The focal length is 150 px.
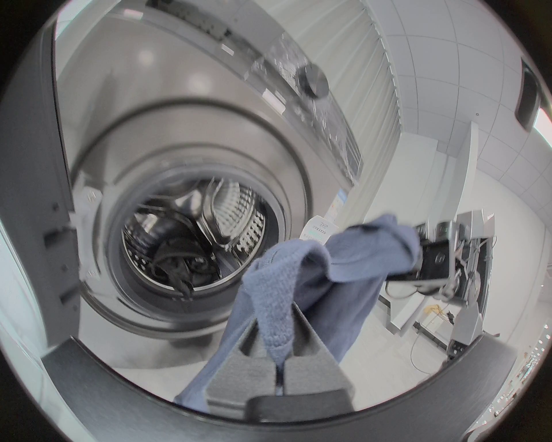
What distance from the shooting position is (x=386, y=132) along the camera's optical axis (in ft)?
5.246

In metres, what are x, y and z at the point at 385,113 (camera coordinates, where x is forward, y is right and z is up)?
(1.379, 1.415, 1.371)

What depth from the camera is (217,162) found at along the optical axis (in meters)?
0.170

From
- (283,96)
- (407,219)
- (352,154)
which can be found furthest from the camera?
(407,219)

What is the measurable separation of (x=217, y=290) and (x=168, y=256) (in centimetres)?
15.5

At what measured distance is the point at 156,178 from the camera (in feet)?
0.445

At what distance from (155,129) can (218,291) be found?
0.362 m

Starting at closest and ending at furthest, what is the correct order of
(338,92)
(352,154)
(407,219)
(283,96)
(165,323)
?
(283,96)
(165,323)
(352,154)
(338,92)
(407,219)

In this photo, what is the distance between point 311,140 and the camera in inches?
9.05

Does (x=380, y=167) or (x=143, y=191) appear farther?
(x=380, y=167)

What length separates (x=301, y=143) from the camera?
222mm

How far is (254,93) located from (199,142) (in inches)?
3.52

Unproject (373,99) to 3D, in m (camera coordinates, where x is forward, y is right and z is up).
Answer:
(1.111, 1.024, 1.265)

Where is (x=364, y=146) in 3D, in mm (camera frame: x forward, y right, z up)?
(1360, 953, 798)

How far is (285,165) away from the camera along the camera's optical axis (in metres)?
0.234

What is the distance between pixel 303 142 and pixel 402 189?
2707mm

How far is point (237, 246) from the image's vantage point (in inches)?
23.22

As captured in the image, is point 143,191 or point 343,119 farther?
point 343,119

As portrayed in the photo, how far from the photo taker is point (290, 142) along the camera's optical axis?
0.213 meters

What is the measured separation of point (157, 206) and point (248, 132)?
383 mm

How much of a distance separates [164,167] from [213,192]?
336mm

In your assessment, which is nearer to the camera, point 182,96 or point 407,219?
point 182,96

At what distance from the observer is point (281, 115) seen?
0.591 ft
